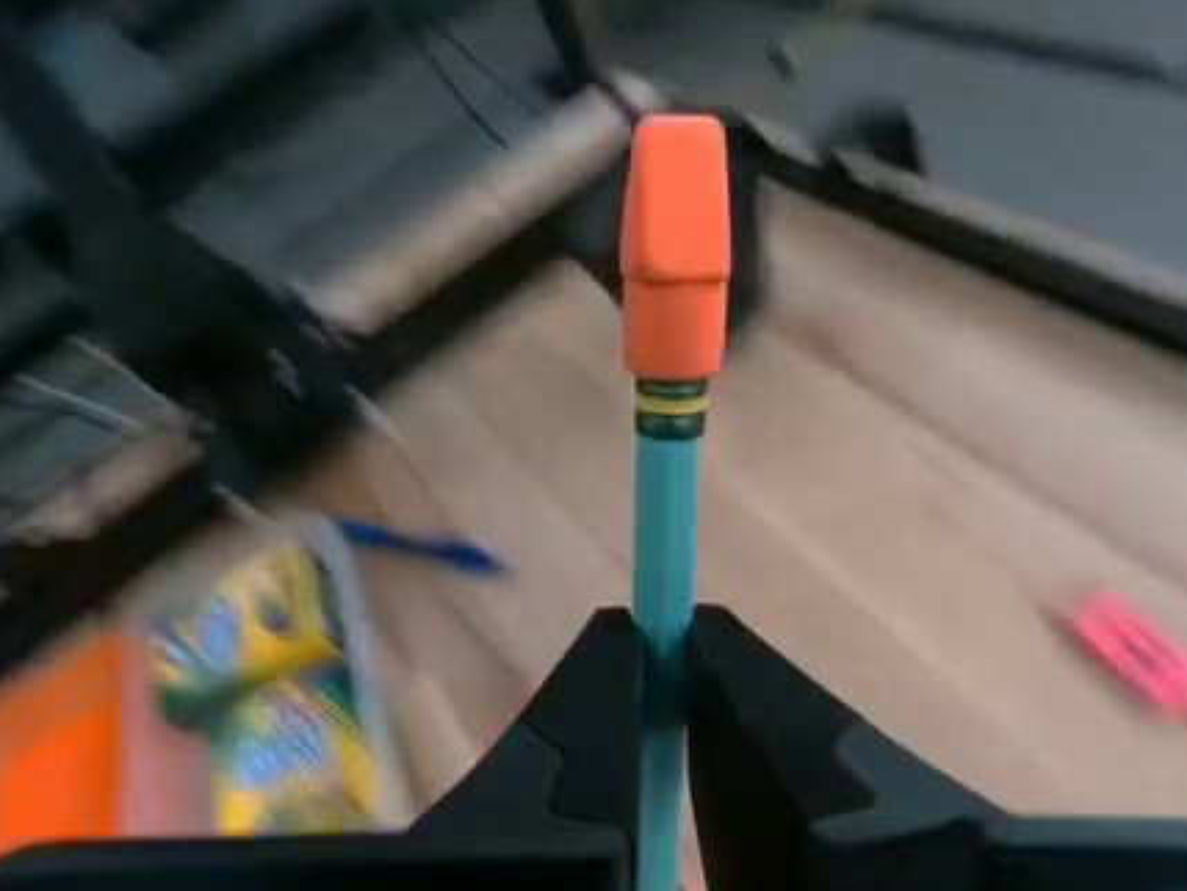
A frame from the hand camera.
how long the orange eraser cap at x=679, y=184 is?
26 mm

